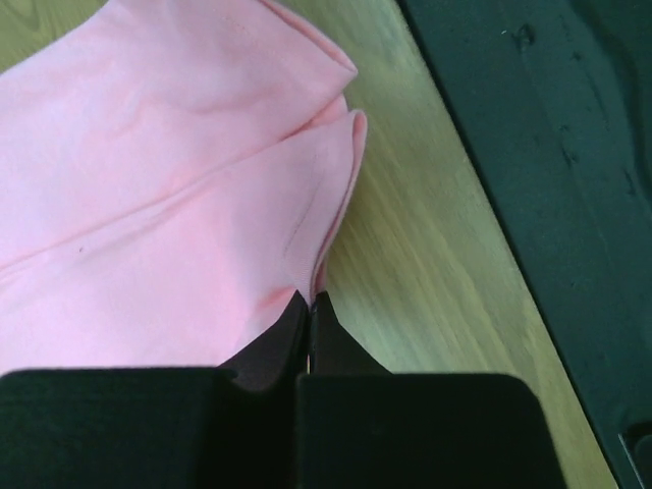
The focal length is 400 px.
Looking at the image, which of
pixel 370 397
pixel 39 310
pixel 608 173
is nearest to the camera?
pixel 370 397

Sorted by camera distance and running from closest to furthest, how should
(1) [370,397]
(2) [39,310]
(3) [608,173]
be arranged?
1. (1) [370,397]
2. (3) [608,173]
3. (2) [39,310]

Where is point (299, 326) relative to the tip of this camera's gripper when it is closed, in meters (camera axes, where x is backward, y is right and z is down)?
(0.043, -0.002, 0.004)

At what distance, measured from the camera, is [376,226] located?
0.721 feet

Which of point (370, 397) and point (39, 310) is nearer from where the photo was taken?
point (370, 397)

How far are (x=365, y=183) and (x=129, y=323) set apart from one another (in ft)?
0.54

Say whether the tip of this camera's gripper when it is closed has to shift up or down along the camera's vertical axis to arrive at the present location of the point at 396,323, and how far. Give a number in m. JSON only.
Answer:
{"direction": "down", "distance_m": 0.025}

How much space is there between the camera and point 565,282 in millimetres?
206

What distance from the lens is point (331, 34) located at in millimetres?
209

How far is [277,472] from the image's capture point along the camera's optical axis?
0.07m

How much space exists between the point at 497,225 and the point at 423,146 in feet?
0.19

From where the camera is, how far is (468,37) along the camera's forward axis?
0.20 m

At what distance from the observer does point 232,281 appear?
0.22 metres

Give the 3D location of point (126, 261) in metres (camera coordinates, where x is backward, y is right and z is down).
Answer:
(-0.234, -0.119, 0.007)

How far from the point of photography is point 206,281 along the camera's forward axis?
0.23 m

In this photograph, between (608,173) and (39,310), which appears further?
(39,310)

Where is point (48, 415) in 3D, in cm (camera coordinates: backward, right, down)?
(-3.2, -2.3, 1.3)

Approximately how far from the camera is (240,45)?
199 mm

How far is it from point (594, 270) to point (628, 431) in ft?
0.36

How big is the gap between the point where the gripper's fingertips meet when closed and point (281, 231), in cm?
6.8

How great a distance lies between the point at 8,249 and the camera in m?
0.24

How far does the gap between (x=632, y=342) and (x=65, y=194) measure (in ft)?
1.07

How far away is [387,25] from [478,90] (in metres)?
0.06

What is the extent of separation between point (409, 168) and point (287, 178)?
0.07 m

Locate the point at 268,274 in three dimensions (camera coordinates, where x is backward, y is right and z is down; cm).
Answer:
(-21.5, -3.2, 1.3)

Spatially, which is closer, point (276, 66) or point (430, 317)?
point (276, 66)

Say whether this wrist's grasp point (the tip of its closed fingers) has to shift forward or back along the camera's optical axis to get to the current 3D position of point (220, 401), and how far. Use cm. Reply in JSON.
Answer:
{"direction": "back", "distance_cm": 11.2}
